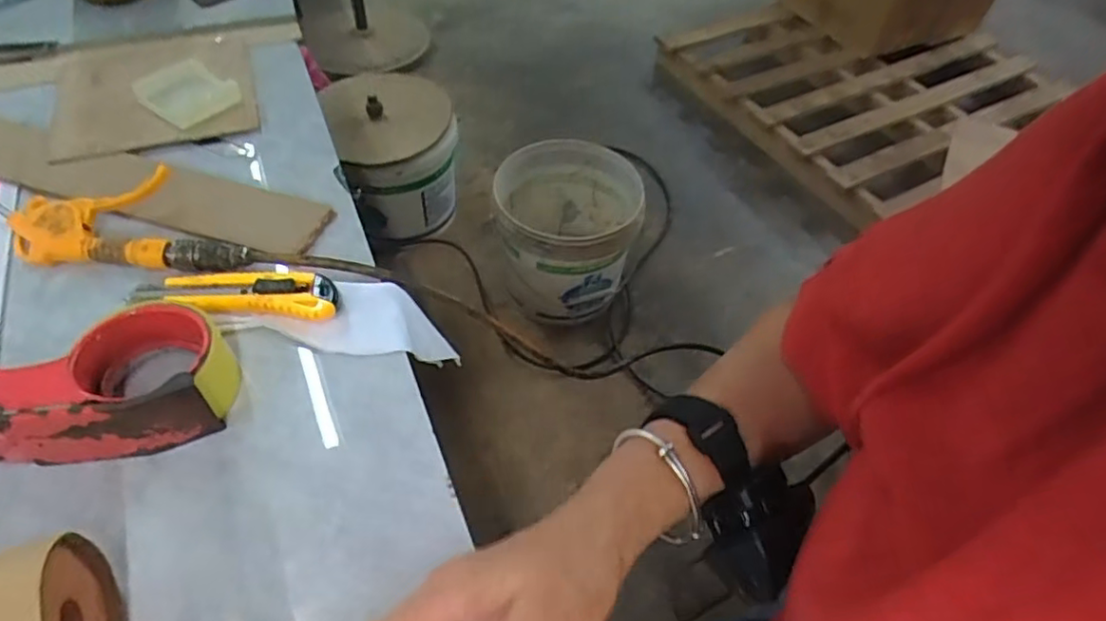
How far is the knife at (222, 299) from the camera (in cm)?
47.2
